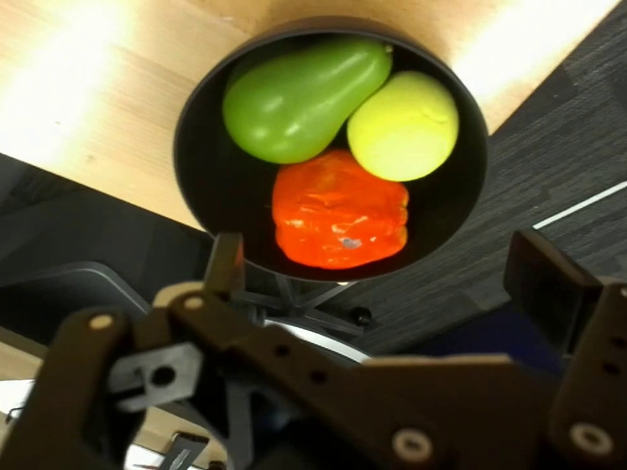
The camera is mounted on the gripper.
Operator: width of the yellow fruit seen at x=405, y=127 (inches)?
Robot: Looks like 2.3 inches.
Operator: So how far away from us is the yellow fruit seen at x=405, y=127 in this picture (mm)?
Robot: The yellow fruit seen at x=405, y=127 sits about 245 millimetres away.
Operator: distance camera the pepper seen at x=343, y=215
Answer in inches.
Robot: It's roughly 10.5 inches from the lens.
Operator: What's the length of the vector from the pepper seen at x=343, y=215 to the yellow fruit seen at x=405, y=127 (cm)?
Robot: My estimate is 5.8 centimetres.
